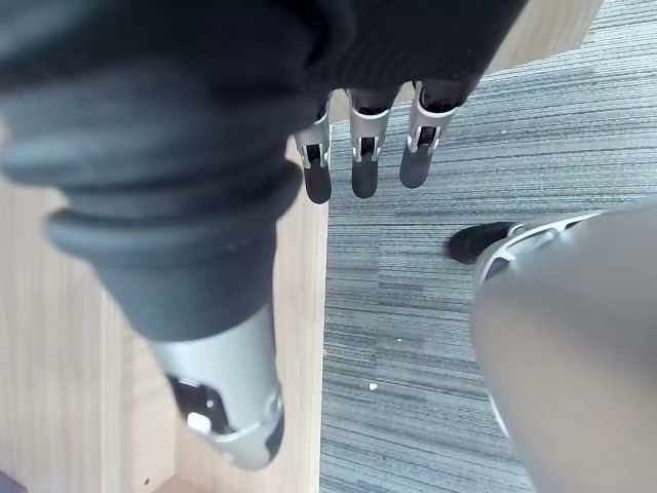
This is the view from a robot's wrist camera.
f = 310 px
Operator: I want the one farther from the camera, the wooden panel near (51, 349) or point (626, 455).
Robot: the wooden panel near (51, 349)
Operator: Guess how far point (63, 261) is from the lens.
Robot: 26.7cm
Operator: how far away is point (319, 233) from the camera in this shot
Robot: 64.8cm
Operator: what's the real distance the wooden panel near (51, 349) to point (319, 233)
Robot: 46.3cm
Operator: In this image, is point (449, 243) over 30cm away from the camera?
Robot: yes
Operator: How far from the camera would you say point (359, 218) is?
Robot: 64.9cm
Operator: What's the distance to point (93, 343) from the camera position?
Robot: 25.5cm
